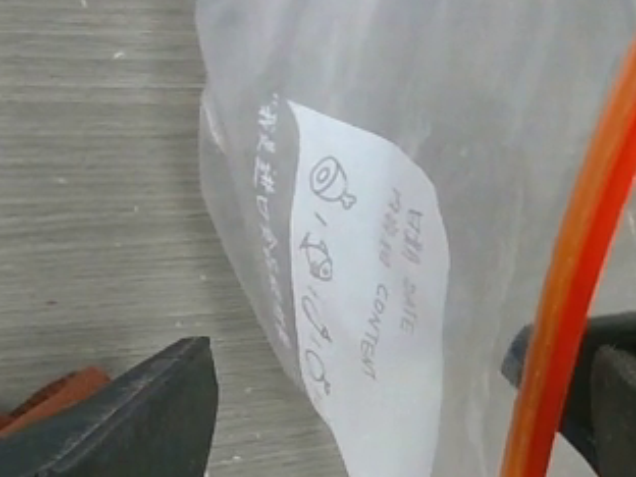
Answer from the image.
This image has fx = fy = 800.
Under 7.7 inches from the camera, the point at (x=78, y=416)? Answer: Yep.
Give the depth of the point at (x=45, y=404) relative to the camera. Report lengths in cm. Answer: Roughly 28.6 centimetres.
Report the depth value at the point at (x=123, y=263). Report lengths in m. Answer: Roughly 0.325 metres.
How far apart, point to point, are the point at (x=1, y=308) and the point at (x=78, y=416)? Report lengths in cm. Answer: Roughly 21.7 centimetres.
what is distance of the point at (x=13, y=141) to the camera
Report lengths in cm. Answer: Roughly 32.3 centimetres.
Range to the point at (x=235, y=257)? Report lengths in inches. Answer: Roughly 12.9 inches.
